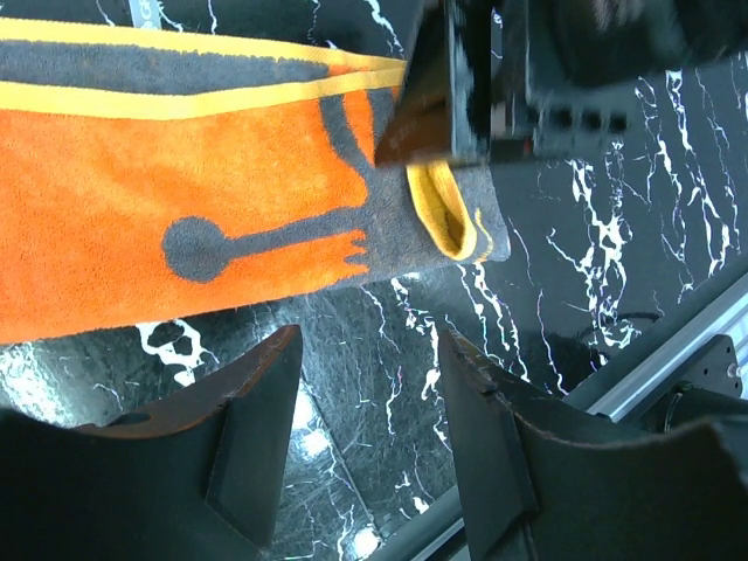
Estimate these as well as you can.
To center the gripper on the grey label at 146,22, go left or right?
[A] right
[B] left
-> B
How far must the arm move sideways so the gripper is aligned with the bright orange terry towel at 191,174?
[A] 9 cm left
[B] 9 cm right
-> A
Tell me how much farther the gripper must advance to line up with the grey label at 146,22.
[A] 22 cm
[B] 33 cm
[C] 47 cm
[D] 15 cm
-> D
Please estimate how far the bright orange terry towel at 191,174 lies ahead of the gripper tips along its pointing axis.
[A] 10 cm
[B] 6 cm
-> A
